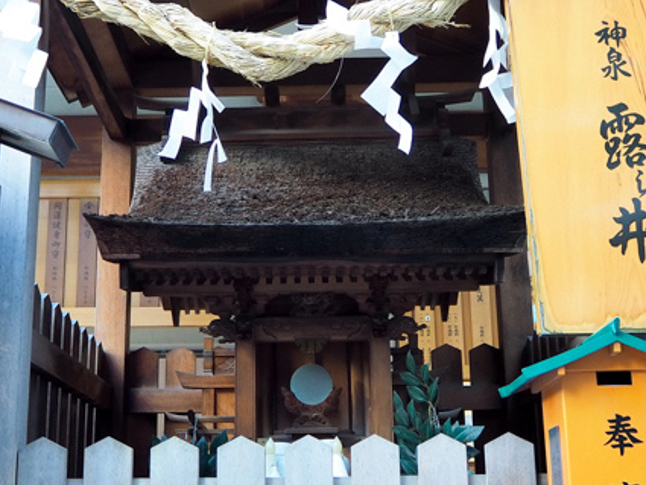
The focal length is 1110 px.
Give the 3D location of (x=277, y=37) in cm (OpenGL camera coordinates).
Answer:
(-21, 93, -496)

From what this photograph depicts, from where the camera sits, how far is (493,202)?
683 cm

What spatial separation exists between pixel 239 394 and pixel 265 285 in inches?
29.8

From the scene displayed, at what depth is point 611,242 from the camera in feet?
14.6

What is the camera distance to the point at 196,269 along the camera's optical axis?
6.43 m

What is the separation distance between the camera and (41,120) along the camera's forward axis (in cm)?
452

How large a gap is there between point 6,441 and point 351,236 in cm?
222

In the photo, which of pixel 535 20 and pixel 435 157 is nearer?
pixel 535 20

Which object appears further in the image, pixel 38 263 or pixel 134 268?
pixel 38 263

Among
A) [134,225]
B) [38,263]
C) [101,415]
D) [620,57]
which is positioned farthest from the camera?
[38,263]

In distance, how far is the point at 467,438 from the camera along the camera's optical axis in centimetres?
551

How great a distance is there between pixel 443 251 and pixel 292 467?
2.05 metres

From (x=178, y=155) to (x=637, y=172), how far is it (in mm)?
3299

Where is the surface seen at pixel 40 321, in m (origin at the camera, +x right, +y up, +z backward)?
(-1.42, -0.39, -5.55)

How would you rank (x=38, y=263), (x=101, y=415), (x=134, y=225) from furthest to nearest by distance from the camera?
(x=38, y=263), (x=101, y=415), (x=134, y=225)

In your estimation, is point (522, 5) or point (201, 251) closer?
point (522, 5)

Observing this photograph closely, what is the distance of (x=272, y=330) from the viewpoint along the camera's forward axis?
695 cm

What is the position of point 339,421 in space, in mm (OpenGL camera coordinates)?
(99, -1107, -7042)

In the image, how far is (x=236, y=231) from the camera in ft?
19.8

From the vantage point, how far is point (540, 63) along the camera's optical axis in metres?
4.70

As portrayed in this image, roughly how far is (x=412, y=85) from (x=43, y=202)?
16.7 feet

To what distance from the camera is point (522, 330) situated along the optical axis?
710 centimetres

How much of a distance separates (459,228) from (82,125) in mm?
5240
